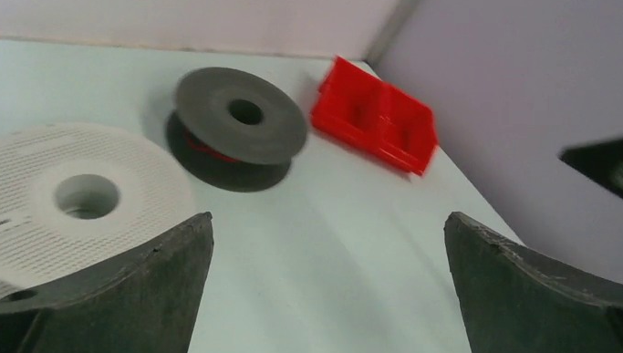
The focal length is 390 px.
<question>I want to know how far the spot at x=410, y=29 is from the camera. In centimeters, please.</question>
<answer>99.5 cm</answer>
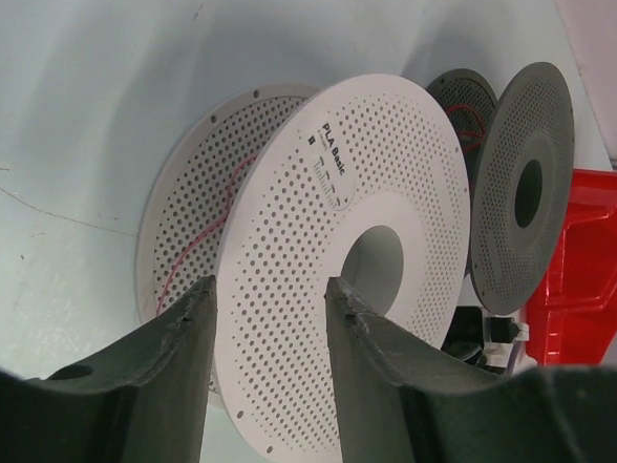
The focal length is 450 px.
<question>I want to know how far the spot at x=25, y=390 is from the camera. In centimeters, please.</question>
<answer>3.9 cm</answer>
